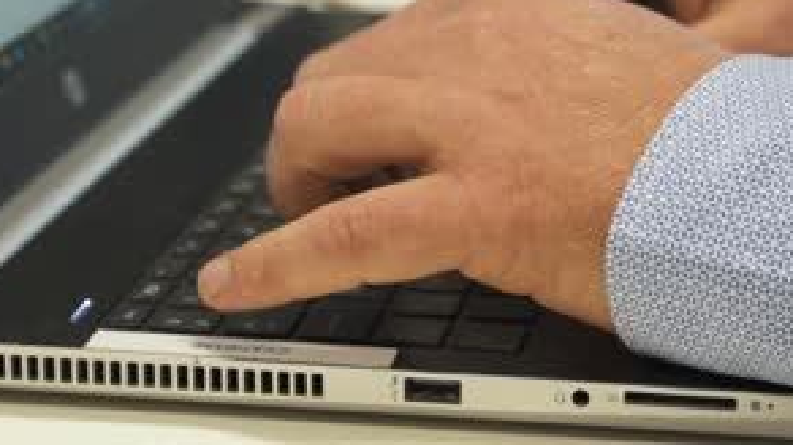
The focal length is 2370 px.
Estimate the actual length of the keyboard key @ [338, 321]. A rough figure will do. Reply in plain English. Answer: The estimate for the length of the keyboard key @ [338, 321] is 2 cm.
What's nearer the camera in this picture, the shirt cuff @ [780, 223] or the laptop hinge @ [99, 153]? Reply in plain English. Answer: Of the shirt cuff @ [780, 223] and the laptop hinge @ [99, 153], the one in front from the camera's view is the shirt cuff.
